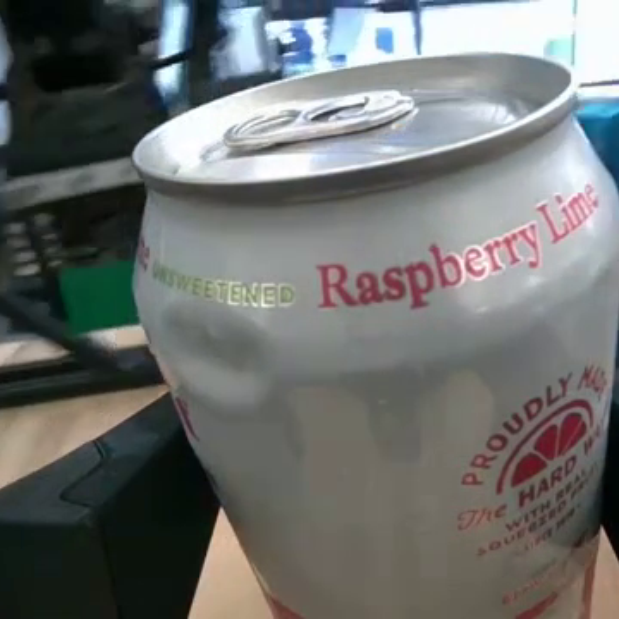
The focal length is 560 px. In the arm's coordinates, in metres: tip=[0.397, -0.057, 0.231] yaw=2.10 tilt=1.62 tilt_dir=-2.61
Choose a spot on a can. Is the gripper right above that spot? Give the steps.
Can: at (382, 260)
Spot straight below the gripper: (415, 403)
Gap right in the image ≈ -0.005 m
Gap up in the image ≈ -0.047 m, ignoring height (the point only appears above the landing spot because of the viewpoint)
Image right, in the arm's axes = (cos(yaw), sin(yaw)) = (cos(2.10), sin(2.10)) = (-0.505, 0.863)
Image up, in the arm's axes = (-sin(yaw), cos(yaw)) = (-0.863, -0.505)
Move = gap right × image right + gap up × image up = -0.005 × (-0.505, 0.863) + (-0.047) × (-0.863, -0.505) = (0.043, 0.019) m
Target = tip + move = (0.397, -0.057) + (0.043, 0.019) = (0.440, -0.038) m
Distance to move = √(0.043² + 0.019²) = 0.047 m
Lined up (within 0.02 m)? 0.047 ≥ 0.02, so no
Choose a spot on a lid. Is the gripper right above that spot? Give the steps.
Lid: at (355, 129)
Spot straight below the gripper: (415, 403)
Gap right in the image ≈ -0.007 m
Gap up in the image ≈ -0.022 m, ignoring height (the point only appears above the landing spot because of the viewpoint)
Image right, in the arm's axes = (cos(yaw), sin(yaw)) = (cos(2.10), sin(2.10)) = (-0.505, 0.863)
Image up, in the arm's axes = (-sin(yaw), cos(yaw)) = (-0.863, -0.505)
Move = gap right × image right + gap up × image up = -0.007 × (-0.505, 0.863) + (-0.022) × (-0.863, -0.505) = (0.023, 0.005) m
Target = tip + move = (0.397, -0.057) + (0.023, 0.005) = (0.420, -0.052) m
Distance to move = √(0.023² + 0.005²) = 0.024 m
Lined up (within 0.02 m)? 0.024 ≥ 0.02, so no
